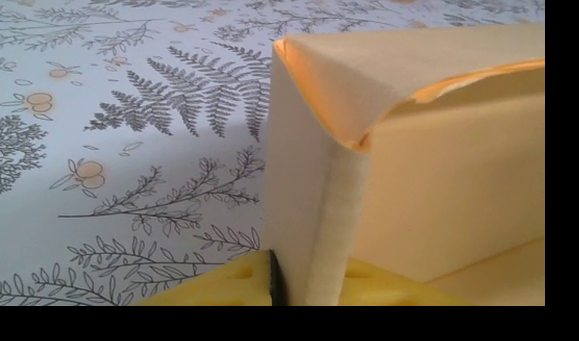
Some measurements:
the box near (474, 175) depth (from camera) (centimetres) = 14.2
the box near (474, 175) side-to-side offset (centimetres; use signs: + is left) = -6.3
